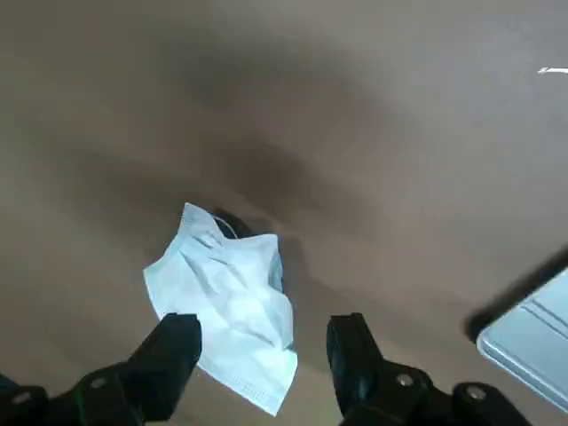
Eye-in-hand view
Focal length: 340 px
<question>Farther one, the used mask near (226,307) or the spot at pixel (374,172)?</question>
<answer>I'd go with the used mask near (226,307).</answer>
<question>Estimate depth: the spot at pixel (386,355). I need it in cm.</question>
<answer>The depth is 30.4 cm.</answer>
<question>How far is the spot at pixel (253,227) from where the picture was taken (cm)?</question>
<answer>Estimated at 29.1 cm.</answer>
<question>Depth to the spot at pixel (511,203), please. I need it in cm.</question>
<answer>Estimated at 22.9 cm.</answer>
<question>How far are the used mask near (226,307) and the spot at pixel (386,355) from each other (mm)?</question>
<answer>Looks like 148 mm.</answer>
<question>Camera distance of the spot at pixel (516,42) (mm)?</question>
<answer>I'd say 195 mm.</answer>
